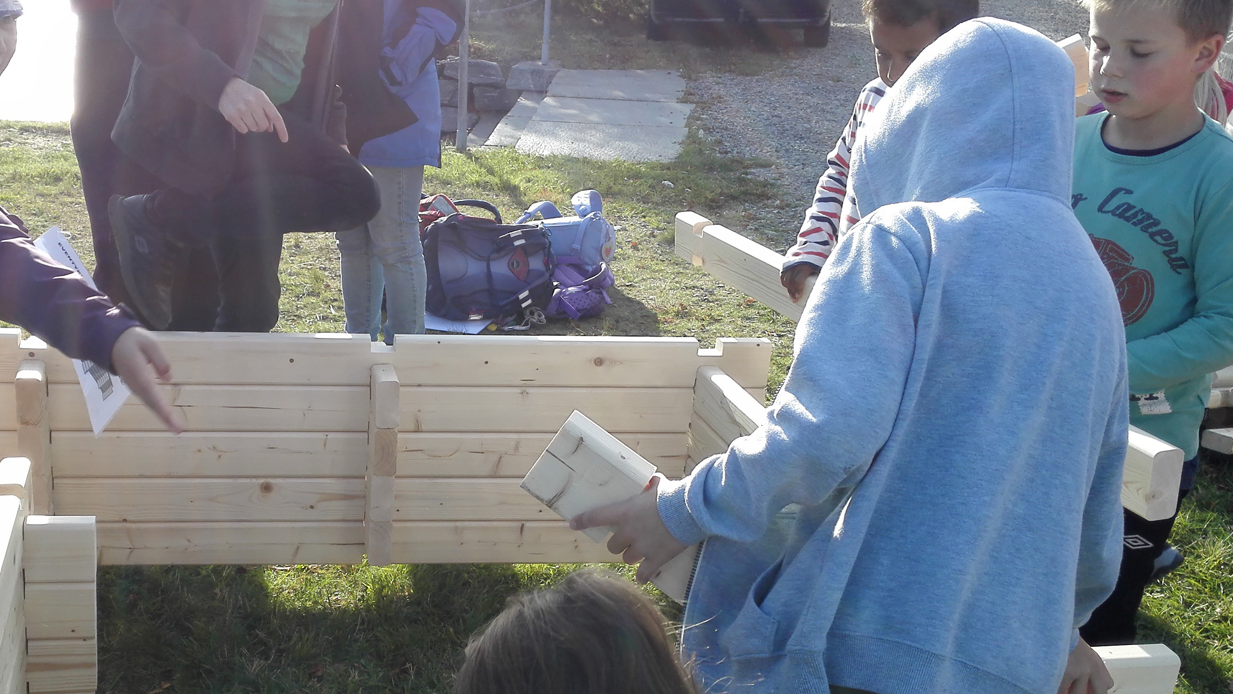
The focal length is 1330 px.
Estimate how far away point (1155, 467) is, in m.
2.62
